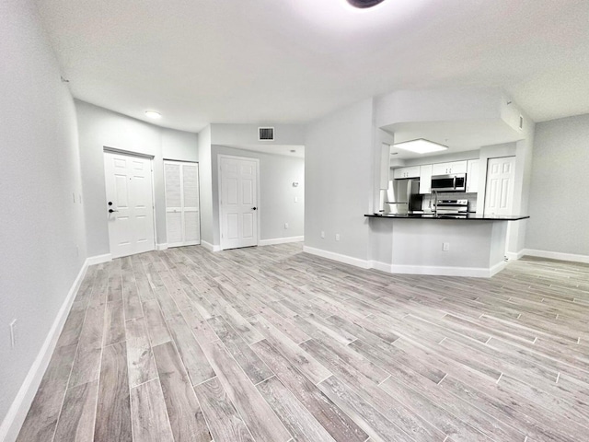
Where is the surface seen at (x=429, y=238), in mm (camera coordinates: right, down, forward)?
(2049, 273, 3562)

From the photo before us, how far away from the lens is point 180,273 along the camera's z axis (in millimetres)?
3541

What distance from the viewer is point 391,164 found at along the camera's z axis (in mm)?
7223

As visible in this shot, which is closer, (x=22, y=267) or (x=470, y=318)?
(x=22, y=267)

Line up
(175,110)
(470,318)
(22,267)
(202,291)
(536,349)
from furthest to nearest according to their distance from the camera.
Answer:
(175,110) → (202,291) → (470,318) → (536,349) → (22,267)

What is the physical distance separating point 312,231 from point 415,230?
75.6 inches

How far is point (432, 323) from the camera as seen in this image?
7.09 feet

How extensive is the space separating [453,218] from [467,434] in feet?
8.87

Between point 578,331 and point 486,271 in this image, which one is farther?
point 486,271

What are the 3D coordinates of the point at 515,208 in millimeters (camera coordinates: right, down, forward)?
(4300, -241, 4555)

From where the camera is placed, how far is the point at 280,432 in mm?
1146

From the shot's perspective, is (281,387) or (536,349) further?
(536,349)

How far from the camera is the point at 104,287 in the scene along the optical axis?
3006 millimetres

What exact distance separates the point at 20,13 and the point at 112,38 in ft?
2.49

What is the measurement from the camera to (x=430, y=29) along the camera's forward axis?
2107mm

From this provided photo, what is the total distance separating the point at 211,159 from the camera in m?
4.89

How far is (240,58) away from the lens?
256cm

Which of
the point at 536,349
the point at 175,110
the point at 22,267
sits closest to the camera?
the point at 22,267

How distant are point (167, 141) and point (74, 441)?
5161 millimetres

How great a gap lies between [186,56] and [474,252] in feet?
14.7

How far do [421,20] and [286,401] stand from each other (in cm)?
304

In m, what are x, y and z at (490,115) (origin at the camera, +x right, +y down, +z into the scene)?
(2.69, -1.45, 3.22)

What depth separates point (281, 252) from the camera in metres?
5.01
